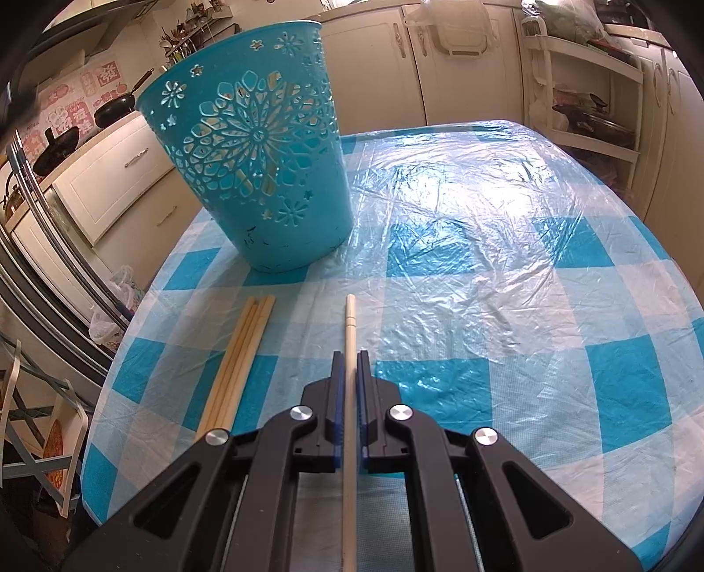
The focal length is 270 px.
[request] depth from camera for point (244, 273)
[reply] 20.6 cm from the camera.
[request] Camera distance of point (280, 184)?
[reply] I'd say 14.4 cm.
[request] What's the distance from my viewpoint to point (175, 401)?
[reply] Roughly 13.8 cm.
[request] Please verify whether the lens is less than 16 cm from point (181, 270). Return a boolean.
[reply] false
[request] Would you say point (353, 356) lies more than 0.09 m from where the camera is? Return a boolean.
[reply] true
